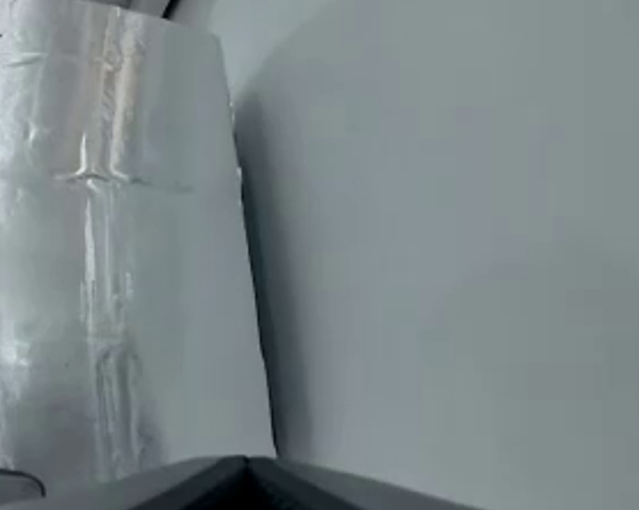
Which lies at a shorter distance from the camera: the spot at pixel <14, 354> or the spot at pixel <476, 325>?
The spot at pixel <14, 354> and the spot at pixel <476, 325> differ in depth, and the closer of them is the spot at pixel <14, 354>.
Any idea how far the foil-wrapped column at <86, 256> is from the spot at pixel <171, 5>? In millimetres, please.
The direct distance between the foil-wrapped column at <86, 256> and the spot at pixel <171, 5> works out to 1339 mm.
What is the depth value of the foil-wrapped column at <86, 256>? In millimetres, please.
The estimated depth of the foil-wrapped column at <86, 256> from the camera is 283 mm.
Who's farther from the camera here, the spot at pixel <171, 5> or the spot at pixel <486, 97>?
Of the pair the spot at pixel <171, 5> and the spot at pixel <486, 97>, the one farther out is the spot at pixel <171, 5>.
